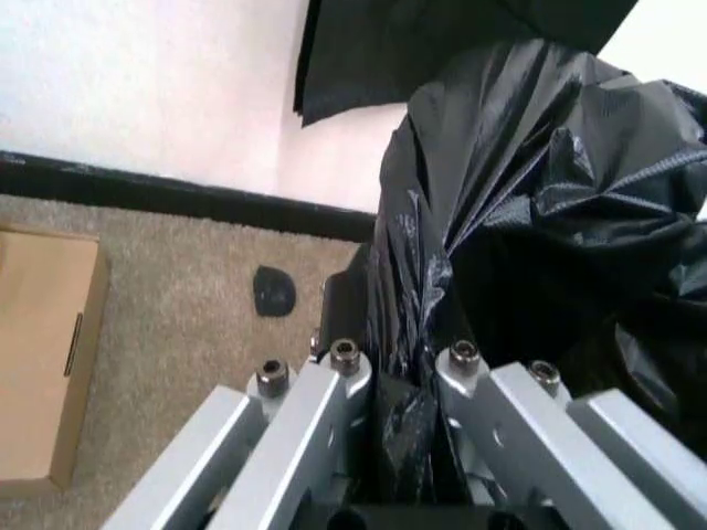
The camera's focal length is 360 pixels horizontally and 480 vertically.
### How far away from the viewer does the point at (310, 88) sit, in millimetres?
Estimated at 327 mm.

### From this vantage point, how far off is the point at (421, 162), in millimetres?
129 mm from the camera.

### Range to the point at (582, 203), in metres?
Depth: 0.128 m.

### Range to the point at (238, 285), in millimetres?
Estimated at 489 mm.

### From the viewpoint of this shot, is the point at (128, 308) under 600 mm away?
Yes

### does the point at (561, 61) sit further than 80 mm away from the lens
Yes

